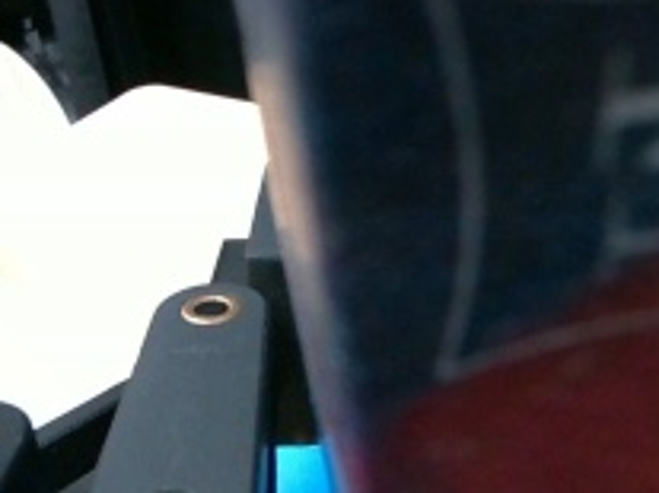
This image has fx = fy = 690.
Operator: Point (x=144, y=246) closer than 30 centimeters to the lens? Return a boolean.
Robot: false
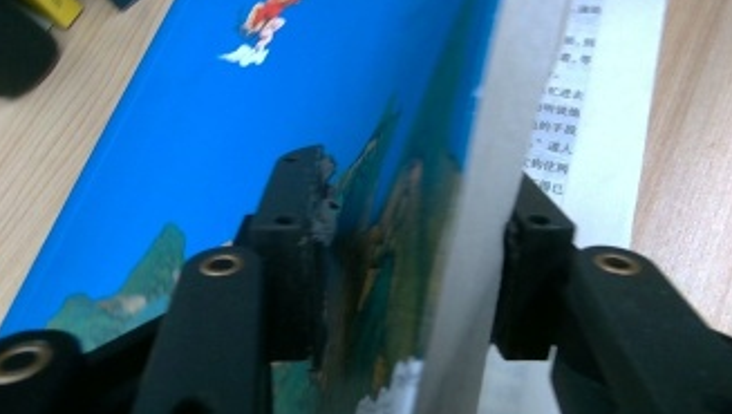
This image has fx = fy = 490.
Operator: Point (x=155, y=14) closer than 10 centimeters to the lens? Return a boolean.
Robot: false
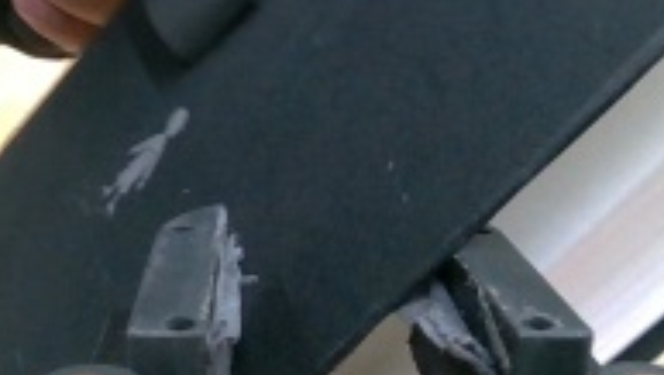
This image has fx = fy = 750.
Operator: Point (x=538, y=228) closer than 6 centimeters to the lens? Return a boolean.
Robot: false
